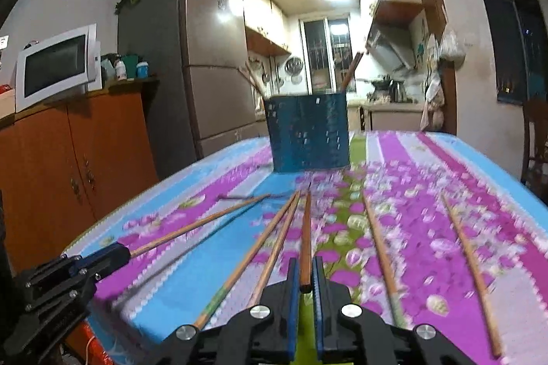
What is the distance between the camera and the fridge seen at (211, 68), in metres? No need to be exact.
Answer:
The camera is 0.95 m from the fridge seen at (211, 68).
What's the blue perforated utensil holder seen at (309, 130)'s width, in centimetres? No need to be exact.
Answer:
Roughly 14 cm.
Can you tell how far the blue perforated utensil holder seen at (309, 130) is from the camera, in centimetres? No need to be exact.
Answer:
It's 40 cm away.
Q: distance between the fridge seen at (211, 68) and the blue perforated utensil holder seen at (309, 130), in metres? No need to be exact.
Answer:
It comes to 0.91 m.
